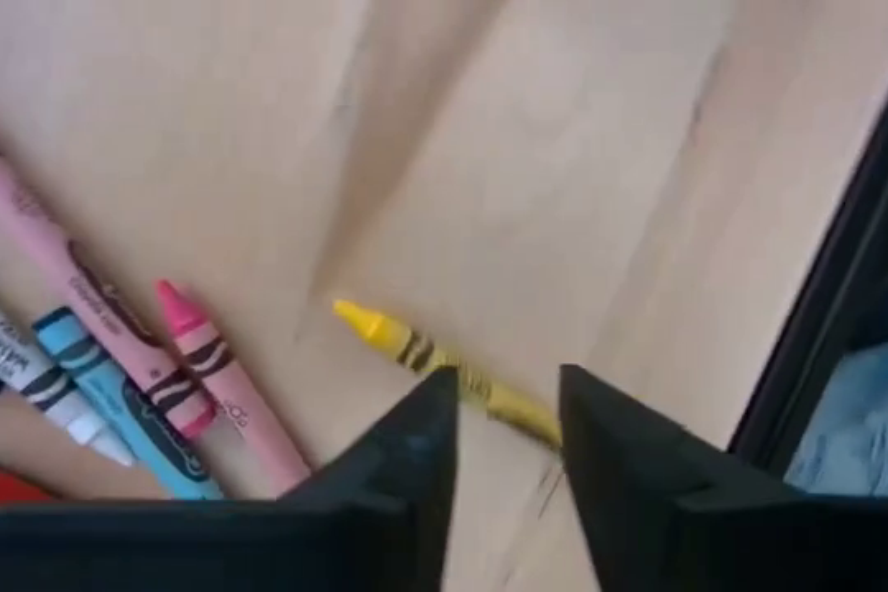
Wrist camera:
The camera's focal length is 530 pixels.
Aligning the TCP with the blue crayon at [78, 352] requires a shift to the left.
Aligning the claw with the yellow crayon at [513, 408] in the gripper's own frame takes 0.3 centimetres right and 2.1 centimetres down.
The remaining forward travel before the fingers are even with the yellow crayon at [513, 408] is 2.8 centimetres.
